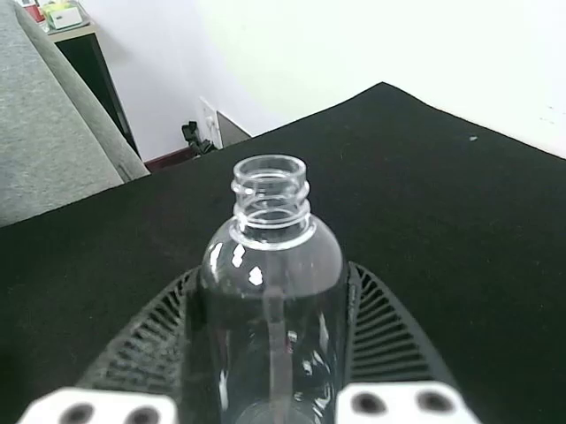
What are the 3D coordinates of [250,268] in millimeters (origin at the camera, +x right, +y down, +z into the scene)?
(-8, 18, 117)

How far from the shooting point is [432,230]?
0.33 meters

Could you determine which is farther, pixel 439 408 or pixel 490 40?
pixel 490 40

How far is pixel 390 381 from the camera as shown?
3.34 inches

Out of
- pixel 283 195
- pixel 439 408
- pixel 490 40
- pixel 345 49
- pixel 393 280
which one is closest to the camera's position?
pixel 439 408

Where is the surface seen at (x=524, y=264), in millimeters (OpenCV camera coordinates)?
(179, 41, 292)

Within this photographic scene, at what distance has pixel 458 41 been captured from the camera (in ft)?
1.43

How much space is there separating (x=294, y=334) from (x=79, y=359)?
243 millimetres

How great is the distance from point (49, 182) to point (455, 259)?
420 mm

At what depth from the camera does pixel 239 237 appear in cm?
12.0

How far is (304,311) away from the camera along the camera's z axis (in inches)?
4.55

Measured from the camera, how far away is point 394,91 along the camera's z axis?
0.52 meters

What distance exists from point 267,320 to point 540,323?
0.23 m

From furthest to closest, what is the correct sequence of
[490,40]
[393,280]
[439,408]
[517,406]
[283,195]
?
1. [490,40]
2. [393,280]
3. [517,406]
4. [283,195]
5. [439,408]

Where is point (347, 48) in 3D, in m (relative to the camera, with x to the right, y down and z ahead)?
(0.102, -0.235, 0.591)

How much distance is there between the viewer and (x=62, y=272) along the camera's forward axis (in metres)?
0.37

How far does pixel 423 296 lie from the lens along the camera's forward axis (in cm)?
28.5

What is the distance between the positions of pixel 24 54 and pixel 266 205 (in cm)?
42.0

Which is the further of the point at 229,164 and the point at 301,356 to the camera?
the point at 229,164

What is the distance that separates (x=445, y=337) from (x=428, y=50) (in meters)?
0.35

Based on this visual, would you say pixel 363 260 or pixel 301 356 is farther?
pixel 363 260

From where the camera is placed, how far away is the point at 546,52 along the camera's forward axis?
36.6 cm

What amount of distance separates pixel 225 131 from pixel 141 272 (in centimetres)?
89.2
